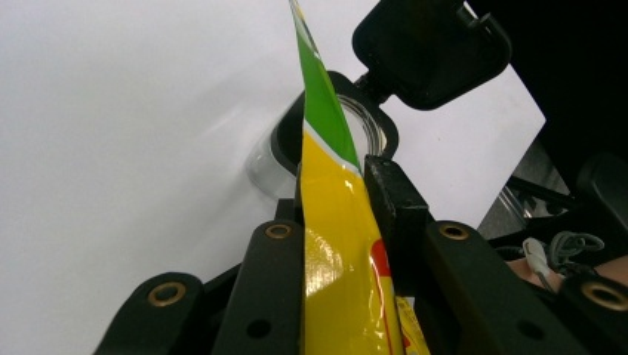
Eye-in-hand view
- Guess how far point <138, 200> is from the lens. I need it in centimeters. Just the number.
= 22.1
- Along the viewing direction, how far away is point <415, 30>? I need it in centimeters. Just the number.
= 17.6
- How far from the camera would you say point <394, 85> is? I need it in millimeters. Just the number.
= 211
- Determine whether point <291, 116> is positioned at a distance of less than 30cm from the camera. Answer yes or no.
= yes
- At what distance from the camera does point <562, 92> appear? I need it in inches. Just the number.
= 42.5
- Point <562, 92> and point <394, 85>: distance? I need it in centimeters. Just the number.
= 119.3
